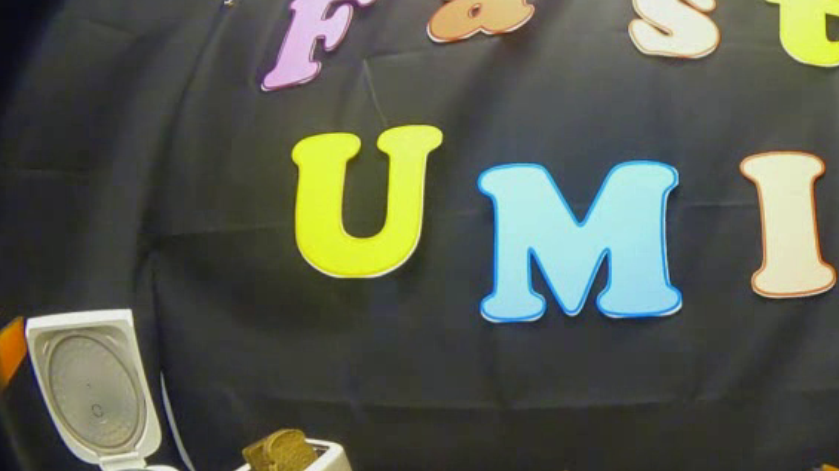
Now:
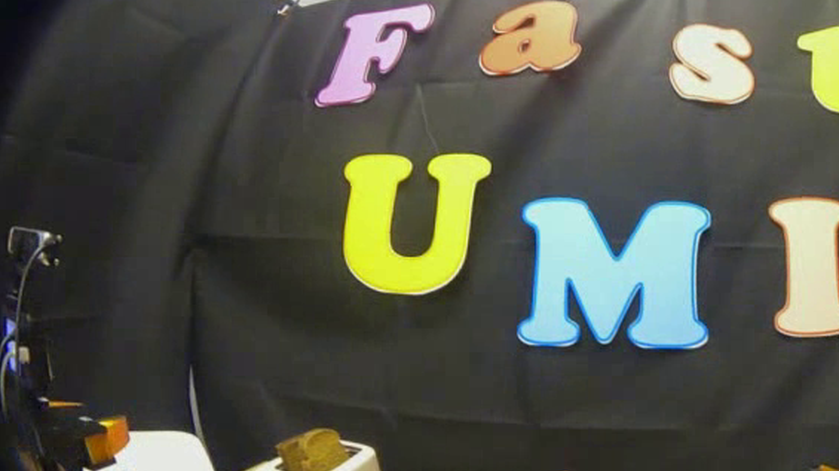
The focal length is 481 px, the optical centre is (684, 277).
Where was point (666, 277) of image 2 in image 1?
[633, 241]
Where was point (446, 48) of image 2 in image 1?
[393, 19]
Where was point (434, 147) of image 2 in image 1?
[383, 121]
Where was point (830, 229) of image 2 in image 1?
[806, 184]
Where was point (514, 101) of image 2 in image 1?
[465, 68]
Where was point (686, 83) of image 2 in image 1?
[647, 39]
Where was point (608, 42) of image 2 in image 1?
[563, 2]
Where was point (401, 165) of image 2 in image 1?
[350, 142]
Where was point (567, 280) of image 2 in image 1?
[530, 250]
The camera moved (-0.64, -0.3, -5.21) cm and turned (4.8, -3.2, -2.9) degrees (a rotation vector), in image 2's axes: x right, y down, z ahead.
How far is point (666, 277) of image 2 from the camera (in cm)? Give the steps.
Same point in image 1: (633, 241)
Lens distortion: small
With the camera's turn undone = (633, 241) rotated by (-4.8, 3.2, 2.9) degrees = (661, 280)
Shift in x = 661 − 666 = -5 px, too small to triangulate
Depth by eye ≈ 87.9 cm
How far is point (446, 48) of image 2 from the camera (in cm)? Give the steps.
Same point in image 1: (393, 19)
Lens distortion: too large to triangulate
Depth by eye ≈ 87.9 cm
